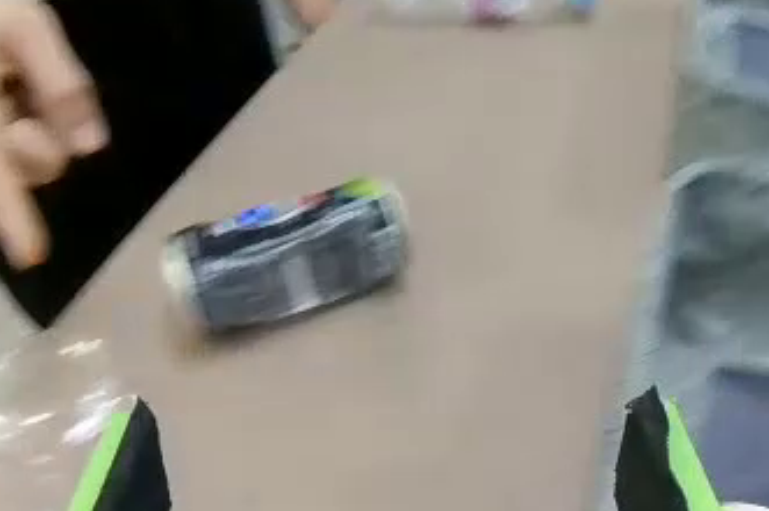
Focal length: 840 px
What is the longest measurement of the dark can located at (291,258)?
Answer: 11.5 cm
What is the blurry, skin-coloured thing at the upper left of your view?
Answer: a person's hand
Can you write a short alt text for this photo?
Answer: A blurry view of a dark, roughly cylindrical item lying on a tan surface.
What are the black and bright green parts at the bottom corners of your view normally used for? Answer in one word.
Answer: gripping
For a two-finger grasp, how wide is the dark can located at (291,258)?
Answer: 5.5 cm
